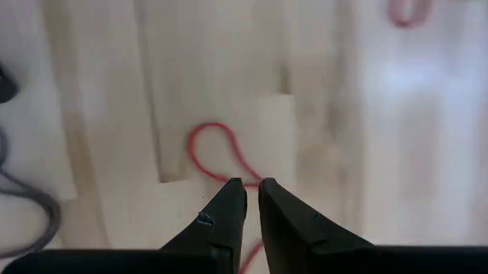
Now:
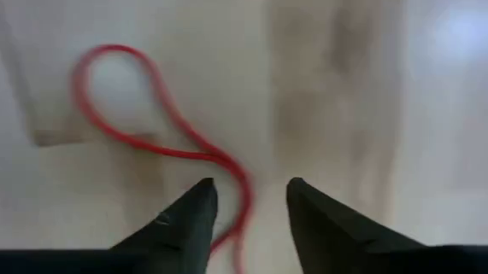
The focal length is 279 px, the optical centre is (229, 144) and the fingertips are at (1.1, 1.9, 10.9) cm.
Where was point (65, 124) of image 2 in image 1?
[177, 168]
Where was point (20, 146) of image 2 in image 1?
[151, 183]
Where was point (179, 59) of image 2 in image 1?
[247, 129]
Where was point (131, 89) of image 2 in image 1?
[219, 147]
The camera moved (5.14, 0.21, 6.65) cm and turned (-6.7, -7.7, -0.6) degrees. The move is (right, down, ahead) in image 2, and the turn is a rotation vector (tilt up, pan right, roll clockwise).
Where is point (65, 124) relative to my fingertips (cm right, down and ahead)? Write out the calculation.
Match in image 1: (177, 168)
Lens distortion: small
Without the rotation = (177, 168) rotated by (6.7, 7.7, 0.6) degrees = (215, 135)
Disparity in x = 215 - 65 = 150 px
Pixels from centre = 215 - 229 = -14 px
Depth = (focal length * move right - pixels from centre * move ahead) / disparity = (279 * 5.14 - (-14) * 6.65) / 150 = (1434.06 - (-93.1)) / 150 = 1527.16 / 150 = 10.2 cm
Right of the camera = (x - centre x) * depth / focal length = (65 - 229) * 10.2 / 279 = -6.0 cm
Down from the camera = (y - centre y) * depth / focal length = (124 - 144) * 10.2 / 279 = -0.7 cm
Offset = (right, down, depth) - fingertips = (-6.0, -0.7, 10.2) - (1.1, 1.9, 10.9) = (-7.1, -2.6, -0.7) cm
Between the fingers? no
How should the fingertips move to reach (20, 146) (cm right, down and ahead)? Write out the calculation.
Match in image 1: (151, 183)
Lens distortion: small
Without the rotation = (151, 183) rotated by (6.7, 7.7, 0.6) degrees = (191, 149)
Disparity in x = 191 - 20 = 171 px
Pixels from centre = 191 - 229 = -38 px
Depth = (focal length * move right - pixels from centre * move ahead) / disparity = (279 * 5.14 - (-38) * 6.65) / 171 = (1434.06 - (-252.7)) / 171 = 1686.76 / 171 = 9.9 cm
Right of the camera = (x - centre x) * depth / focal length = (20 - 229) * 9.9 / 279 = -7.4 cm
Down from the camera = (y - centre y) * depth / focal length = (146 - 144) * 9.9 / 279 = 0.1 cm
Offset = (right, down, depth) - fingertips = (-7.4, 0.1, 9.9) - (1.1, 1.9, 10.9) = (-8.5, -1.8, -1.0) cm
Between the fingers? no
